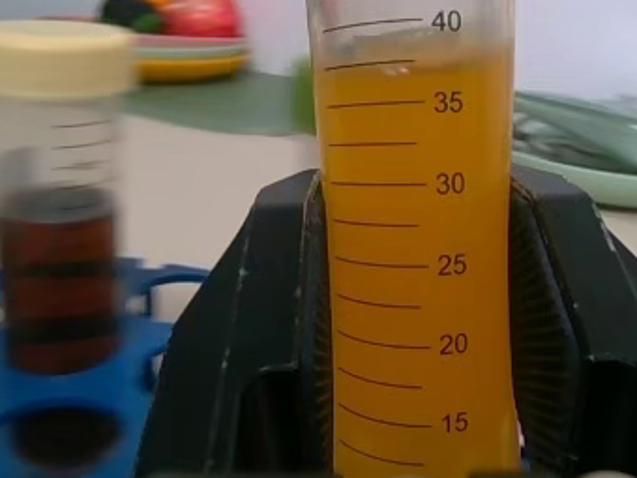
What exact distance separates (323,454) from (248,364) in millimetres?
11

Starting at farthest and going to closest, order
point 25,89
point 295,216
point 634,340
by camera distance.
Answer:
point 25,89 > point 295,216 > point 634,340

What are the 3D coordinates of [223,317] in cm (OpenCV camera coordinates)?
(-0.9, 0.7, 7.0)

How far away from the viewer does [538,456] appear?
7.7 centimetres

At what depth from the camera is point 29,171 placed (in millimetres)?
148

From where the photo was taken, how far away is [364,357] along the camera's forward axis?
0.10 meters

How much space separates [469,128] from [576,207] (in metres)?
0.01

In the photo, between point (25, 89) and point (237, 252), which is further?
point (25, 89)

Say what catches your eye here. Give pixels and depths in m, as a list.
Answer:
- yellow-filled tube [411,113]: 0.084 m

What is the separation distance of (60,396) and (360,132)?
101mm

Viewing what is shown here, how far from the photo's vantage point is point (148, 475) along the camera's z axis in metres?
0.07

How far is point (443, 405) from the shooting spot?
9.4cm

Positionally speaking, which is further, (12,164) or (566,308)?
(12,164)

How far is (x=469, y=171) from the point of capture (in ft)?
0.28

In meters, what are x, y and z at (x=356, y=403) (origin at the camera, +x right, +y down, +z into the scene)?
(0.005, 0.021, 0.099)

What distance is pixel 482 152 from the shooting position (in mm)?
86

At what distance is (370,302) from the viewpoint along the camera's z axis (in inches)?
3.64

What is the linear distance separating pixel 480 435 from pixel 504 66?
4.6 cm
